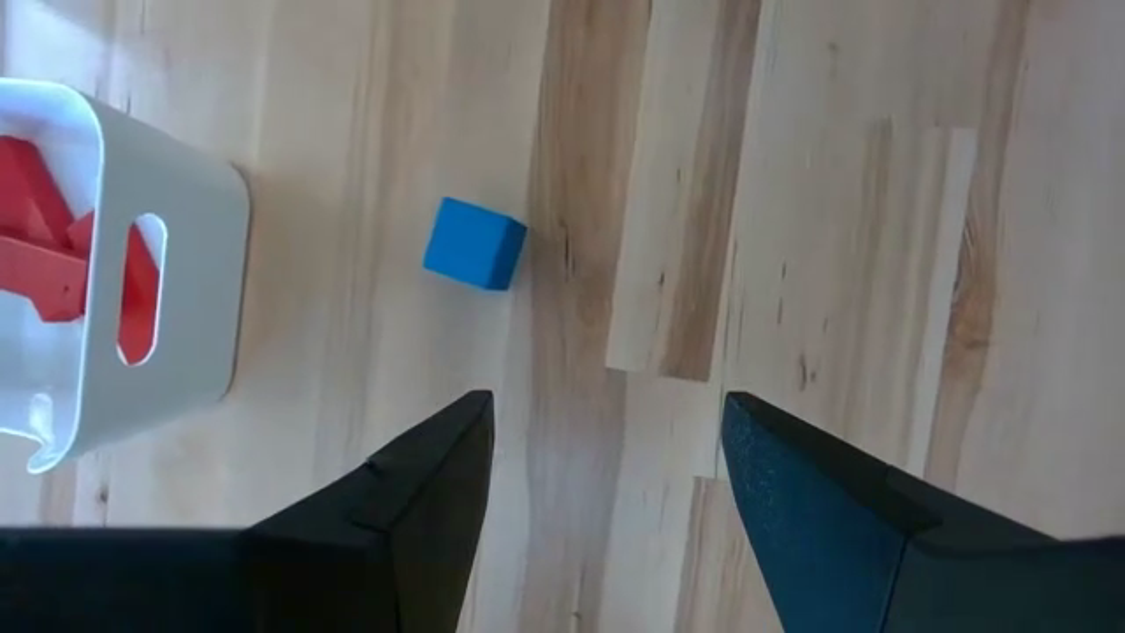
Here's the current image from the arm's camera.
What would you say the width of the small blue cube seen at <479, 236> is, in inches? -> 1.4 in
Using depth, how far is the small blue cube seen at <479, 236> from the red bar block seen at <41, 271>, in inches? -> I get 8.2 in.
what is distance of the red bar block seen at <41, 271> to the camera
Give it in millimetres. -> It's about 256 mm away.
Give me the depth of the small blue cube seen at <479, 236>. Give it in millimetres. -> Its depth is about 225 mm.
